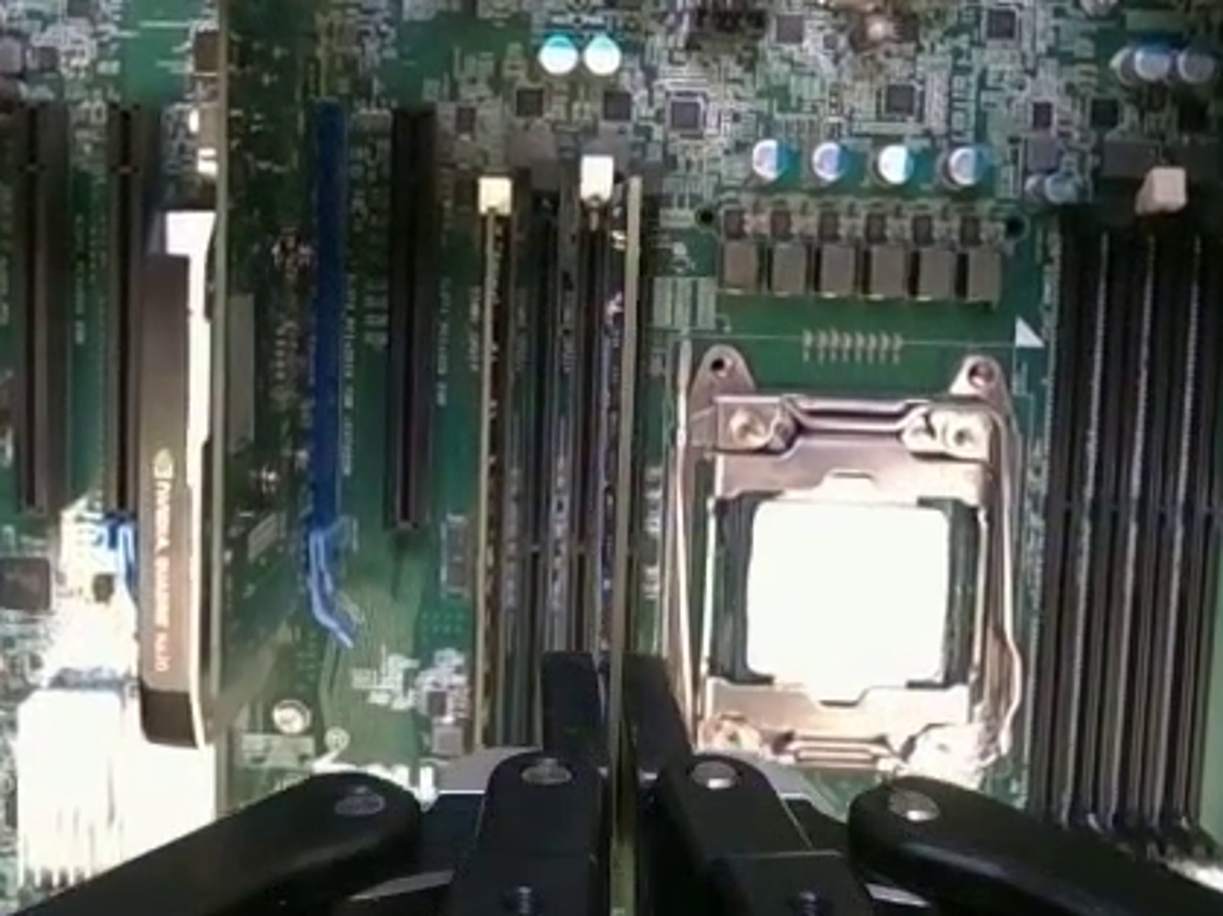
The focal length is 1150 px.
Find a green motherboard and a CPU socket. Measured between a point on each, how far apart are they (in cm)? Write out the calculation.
Green motherboard: pixel (842, 156), depth ~ 24.0 cm
CPU socket: pixel (842, 631), depth ~ 24.8 cm
Difference in the image plane ~ 10.2 cm
Depth difference = 24.8 - 24.0 = 0.8 cm
Distance = sqrt(difference in the image plane**2 + depth difference**2) = sqrt(10.2**2 + 0.8**2) = 10.2 cm
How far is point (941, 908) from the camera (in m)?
0.095
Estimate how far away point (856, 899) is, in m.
0.085
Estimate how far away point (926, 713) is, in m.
0.250
